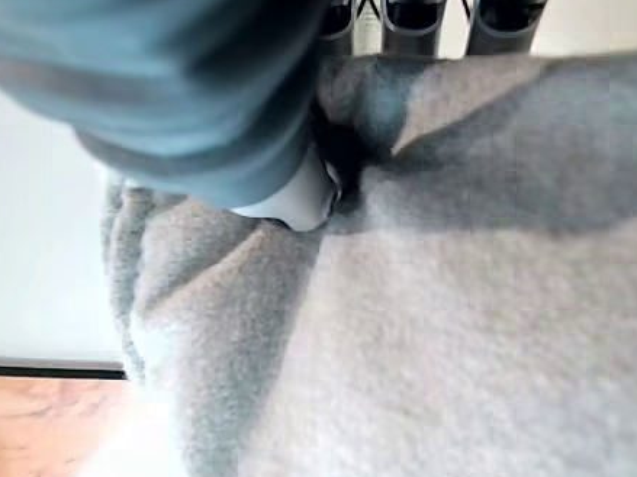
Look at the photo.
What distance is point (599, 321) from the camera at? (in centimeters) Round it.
7

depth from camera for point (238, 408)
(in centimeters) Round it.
10

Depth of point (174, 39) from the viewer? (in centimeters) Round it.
5

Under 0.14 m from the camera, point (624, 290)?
Yes.

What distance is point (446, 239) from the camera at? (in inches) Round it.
4

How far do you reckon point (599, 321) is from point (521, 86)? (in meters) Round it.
0.04

